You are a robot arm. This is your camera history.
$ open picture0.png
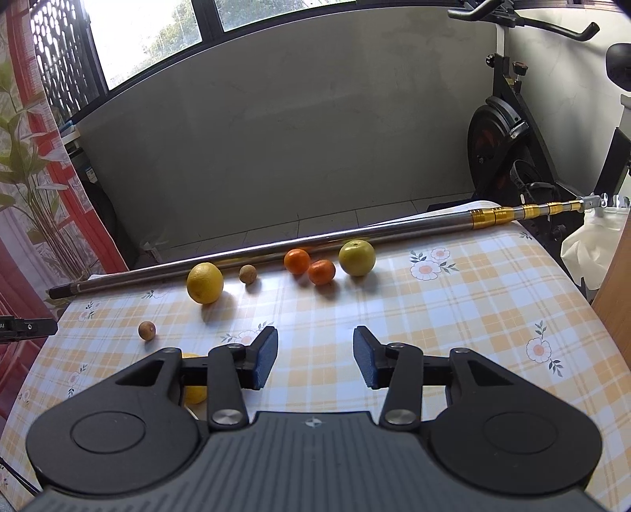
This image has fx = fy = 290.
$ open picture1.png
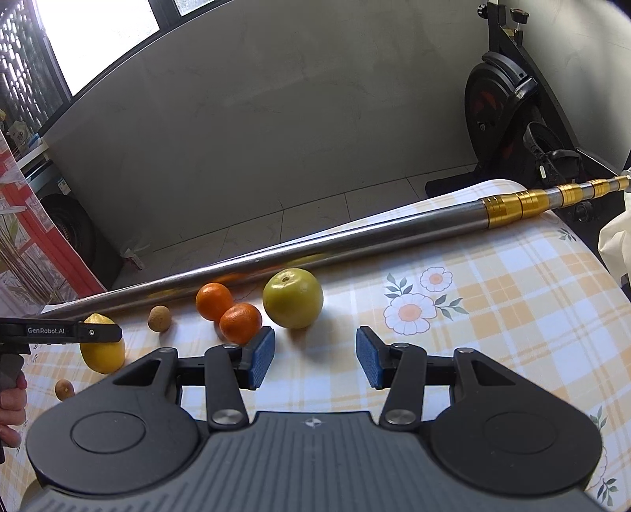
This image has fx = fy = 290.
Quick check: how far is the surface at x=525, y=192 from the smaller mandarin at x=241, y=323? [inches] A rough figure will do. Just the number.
11

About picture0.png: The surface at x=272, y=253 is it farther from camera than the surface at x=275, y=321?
Yes.

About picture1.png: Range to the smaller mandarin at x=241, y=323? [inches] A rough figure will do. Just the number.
9

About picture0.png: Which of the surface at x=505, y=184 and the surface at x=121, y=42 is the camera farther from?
surface at x=121, y=42

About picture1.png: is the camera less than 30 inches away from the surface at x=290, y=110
No.

